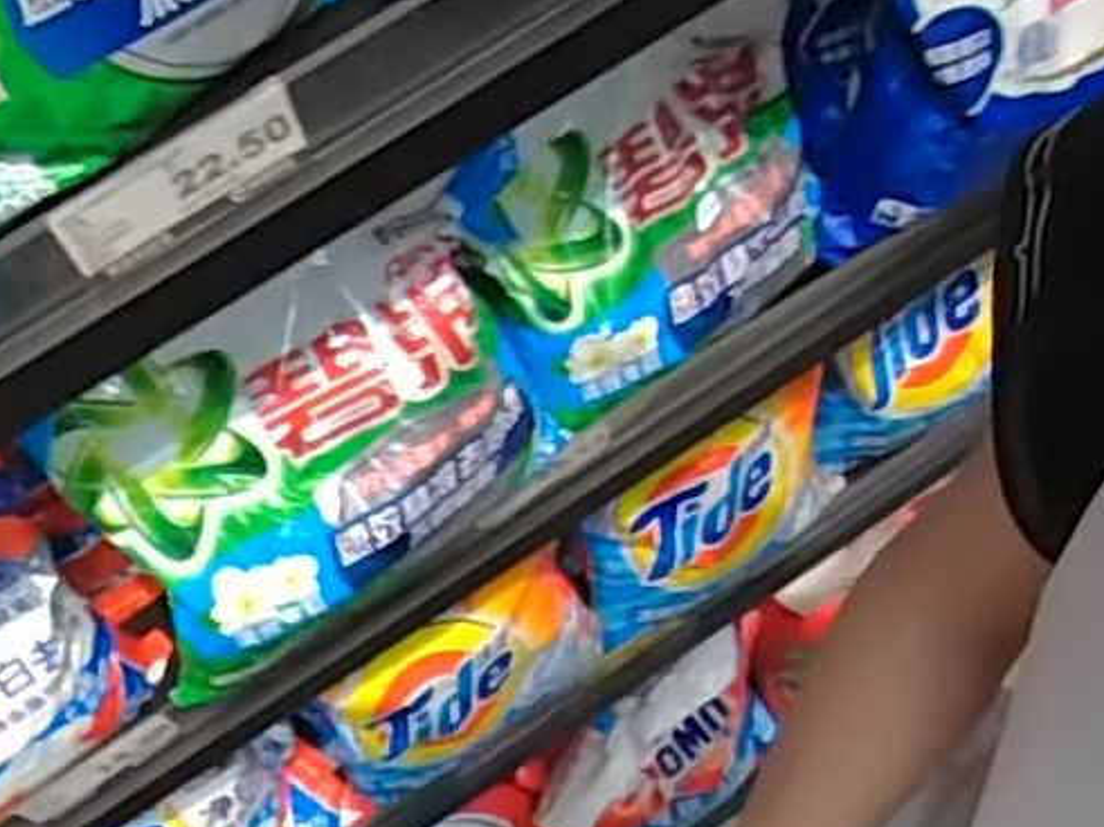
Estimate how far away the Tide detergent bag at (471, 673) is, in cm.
92.3
